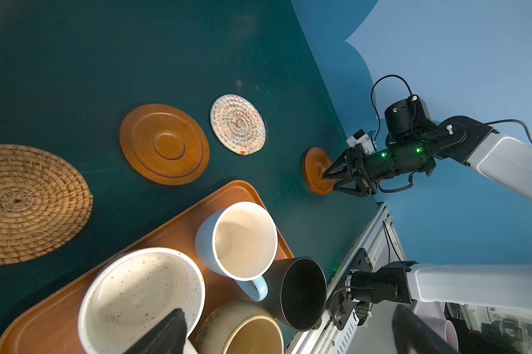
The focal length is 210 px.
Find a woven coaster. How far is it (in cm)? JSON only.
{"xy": [235, 117], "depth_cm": 36.3}
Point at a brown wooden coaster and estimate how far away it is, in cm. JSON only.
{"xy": [163, 140], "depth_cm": 28.3}
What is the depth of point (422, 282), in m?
0.367
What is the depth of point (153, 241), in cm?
25.9
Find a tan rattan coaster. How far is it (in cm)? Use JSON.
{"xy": [45, 195], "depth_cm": 20.6}
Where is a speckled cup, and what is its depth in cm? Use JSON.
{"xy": [151, 282], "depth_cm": 24.9}
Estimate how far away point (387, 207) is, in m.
0.683
